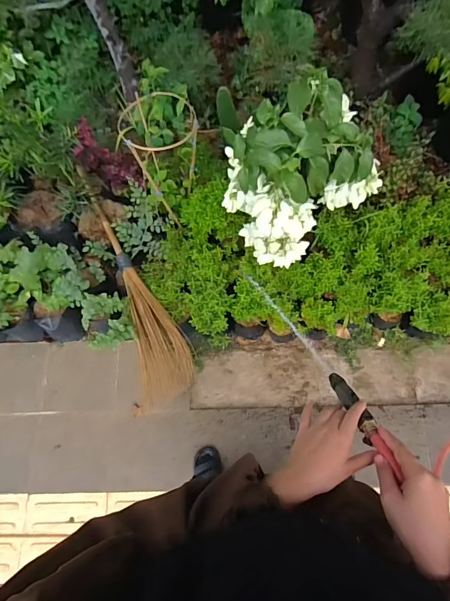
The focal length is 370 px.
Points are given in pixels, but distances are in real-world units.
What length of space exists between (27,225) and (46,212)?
0.10 m

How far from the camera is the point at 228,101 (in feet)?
5.26

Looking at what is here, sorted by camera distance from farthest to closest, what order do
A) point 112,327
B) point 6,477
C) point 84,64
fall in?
1. point 84,64
2. point 6,477
3. point 112,327

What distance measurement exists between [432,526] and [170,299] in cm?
121.4

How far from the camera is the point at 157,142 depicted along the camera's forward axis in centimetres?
168.9

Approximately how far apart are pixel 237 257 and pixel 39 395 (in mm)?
1017

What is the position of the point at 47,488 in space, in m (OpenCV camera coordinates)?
(-0.699, 0.743, 1.409)

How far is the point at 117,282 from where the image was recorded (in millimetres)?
1615

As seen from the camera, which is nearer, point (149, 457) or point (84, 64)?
point (149, 457)

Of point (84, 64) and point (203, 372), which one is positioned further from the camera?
point (84, 64)

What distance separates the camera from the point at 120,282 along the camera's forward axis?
161.8 centimetres

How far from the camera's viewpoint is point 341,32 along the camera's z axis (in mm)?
2472

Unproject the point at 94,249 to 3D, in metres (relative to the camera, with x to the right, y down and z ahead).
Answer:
(-0.491, -0.179, 1.510)

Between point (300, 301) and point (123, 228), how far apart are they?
74.5cm

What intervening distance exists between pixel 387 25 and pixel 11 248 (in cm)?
146.4

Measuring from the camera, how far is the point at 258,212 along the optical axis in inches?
43.45

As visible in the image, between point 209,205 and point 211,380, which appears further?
point 211,380

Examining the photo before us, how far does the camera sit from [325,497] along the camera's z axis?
1.418ft

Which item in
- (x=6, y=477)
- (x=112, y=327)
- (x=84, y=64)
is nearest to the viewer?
(x=112, y=327)

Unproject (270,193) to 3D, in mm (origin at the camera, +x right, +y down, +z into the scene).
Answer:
(132, -287, 1105)

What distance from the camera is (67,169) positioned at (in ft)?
4.82

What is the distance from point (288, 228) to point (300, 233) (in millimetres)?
42

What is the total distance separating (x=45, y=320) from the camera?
158.3cm
